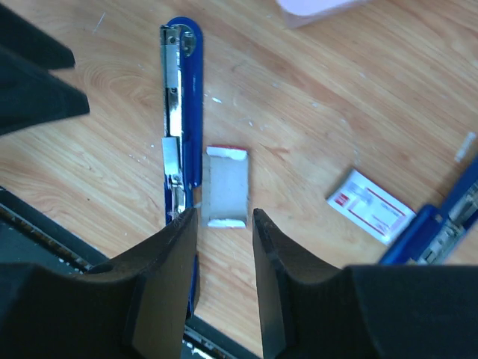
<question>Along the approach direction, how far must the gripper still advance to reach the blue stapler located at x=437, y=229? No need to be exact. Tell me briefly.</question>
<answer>4 centimetres in the pointing direction.</answer>
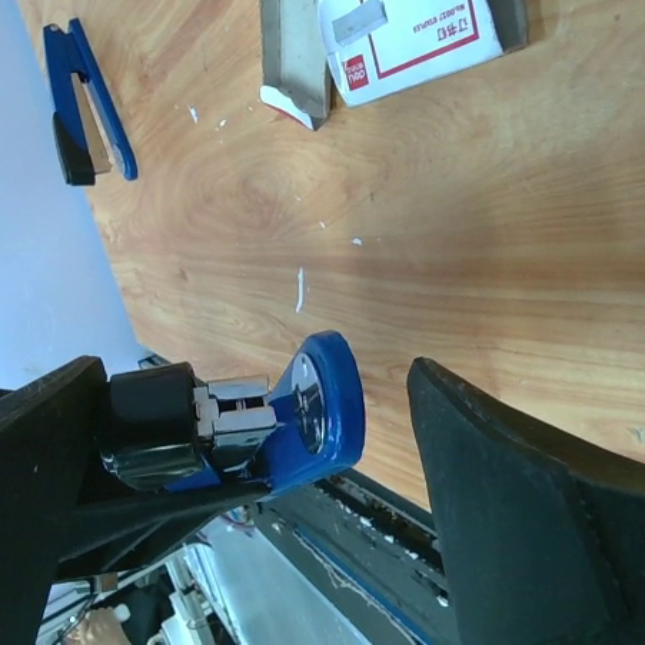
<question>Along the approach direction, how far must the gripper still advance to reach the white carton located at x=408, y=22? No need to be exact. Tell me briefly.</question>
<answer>8 centimetres in the pointing direction.</answer>
